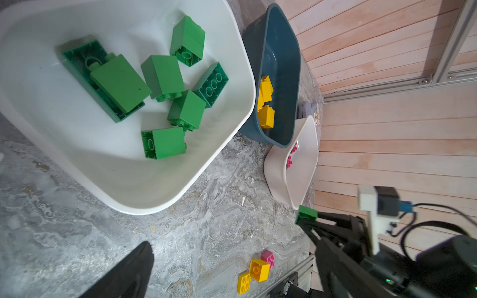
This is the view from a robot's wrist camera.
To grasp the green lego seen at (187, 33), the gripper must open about 4.2 cm.
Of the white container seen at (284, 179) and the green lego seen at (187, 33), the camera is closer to the green lego.
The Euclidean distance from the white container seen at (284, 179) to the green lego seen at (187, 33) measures 30.5 cm.
